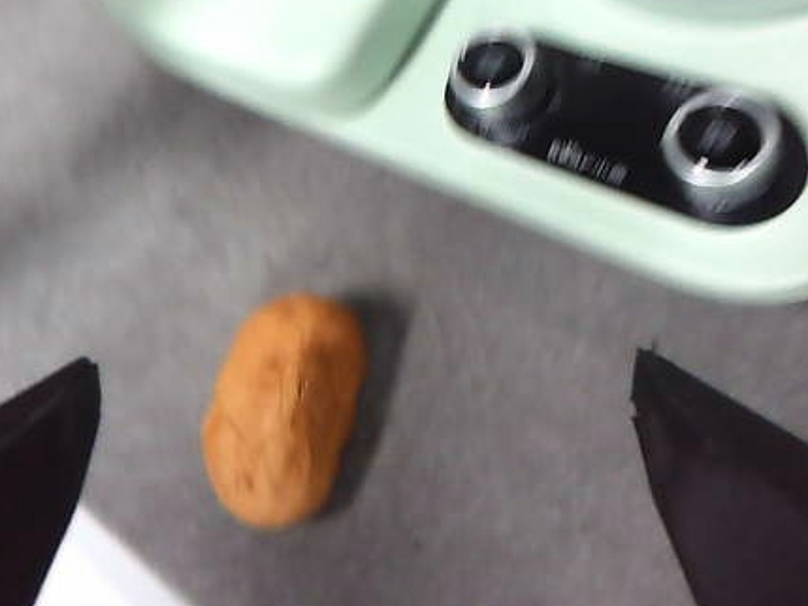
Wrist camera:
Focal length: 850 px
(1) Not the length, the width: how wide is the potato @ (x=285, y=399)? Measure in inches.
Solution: approximately 2.3 inches
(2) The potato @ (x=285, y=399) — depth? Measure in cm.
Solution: approximately 32.7 centimeters
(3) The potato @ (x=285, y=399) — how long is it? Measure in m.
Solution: approximately 0.090 meters
